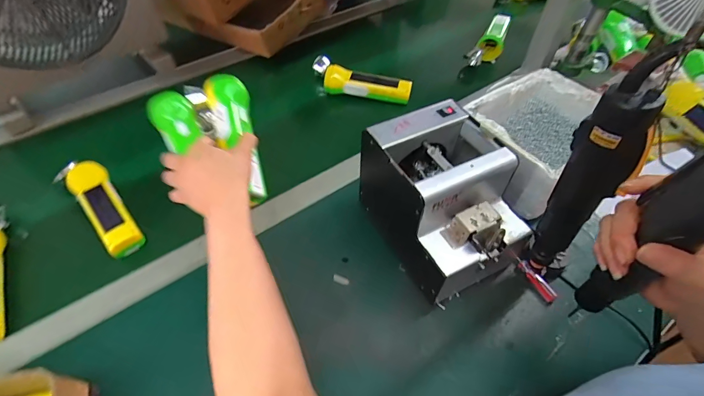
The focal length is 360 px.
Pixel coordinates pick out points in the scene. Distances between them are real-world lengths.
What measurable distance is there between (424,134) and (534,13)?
974 millimetres

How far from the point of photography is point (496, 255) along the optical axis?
15.97 inches

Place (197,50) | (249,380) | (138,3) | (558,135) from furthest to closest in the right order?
(197,50) > (138,3) > (558,135) > (249,380)

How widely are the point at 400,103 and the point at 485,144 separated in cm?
30.5

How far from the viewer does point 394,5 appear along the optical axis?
1.043 metres

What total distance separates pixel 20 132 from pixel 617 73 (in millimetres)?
1066

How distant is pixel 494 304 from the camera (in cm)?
44.3

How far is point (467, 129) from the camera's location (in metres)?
0.443

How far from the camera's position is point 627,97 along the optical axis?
270mm

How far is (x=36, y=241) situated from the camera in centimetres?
54.4

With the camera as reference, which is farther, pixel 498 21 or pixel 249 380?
pixel 498 21

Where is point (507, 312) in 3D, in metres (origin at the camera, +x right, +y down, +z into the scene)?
(0.186, 0.138, 0.436)

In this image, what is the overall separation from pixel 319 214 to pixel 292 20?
0.530 m

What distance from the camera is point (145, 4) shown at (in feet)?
2.360

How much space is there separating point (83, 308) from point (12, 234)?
228 millimetres

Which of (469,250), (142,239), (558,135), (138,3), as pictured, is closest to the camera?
(469,250)

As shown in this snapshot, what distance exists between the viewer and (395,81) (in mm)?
688

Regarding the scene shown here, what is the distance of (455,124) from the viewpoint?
0.436 m

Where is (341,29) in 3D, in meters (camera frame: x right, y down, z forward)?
(-0.030, -0.459, 0.991)

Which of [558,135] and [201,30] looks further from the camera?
[201,30]

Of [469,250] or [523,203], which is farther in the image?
[523,203]

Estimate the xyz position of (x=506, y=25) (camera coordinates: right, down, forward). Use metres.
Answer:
(0.370, -0.415, 0.886)

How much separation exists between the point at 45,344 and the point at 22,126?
18.23 inches
